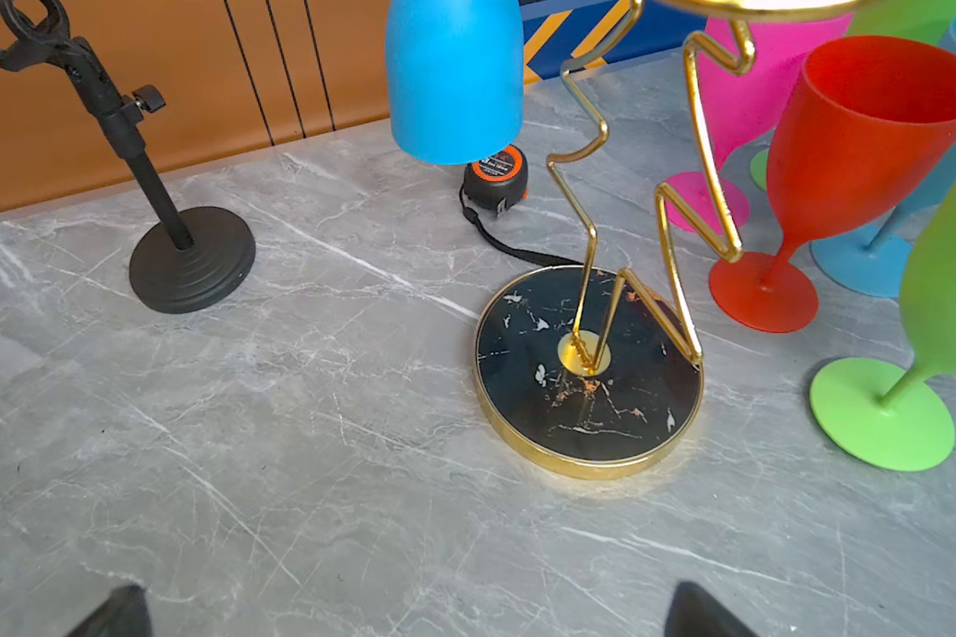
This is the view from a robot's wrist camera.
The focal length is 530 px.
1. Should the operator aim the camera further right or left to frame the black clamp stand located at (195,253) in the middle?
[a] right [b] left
b
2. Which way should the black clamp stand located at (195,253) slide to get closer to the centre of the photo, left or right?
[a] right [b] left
a
